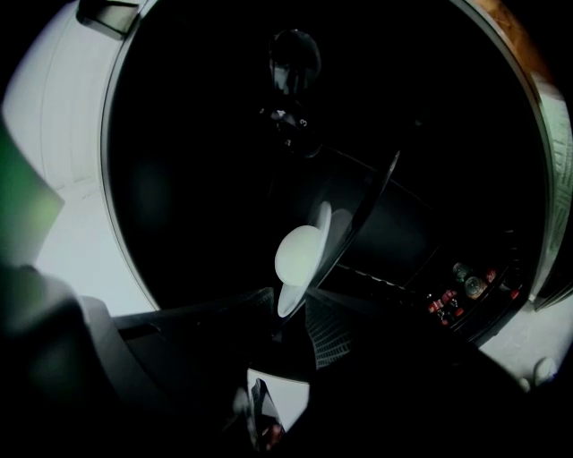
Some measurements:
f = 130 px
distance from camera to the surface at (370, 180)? 27.3 cm.
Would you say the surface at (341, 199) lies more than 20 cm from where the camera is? Yes.
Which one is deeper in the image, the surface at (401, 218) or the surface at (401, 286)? The surface at (401, 286).
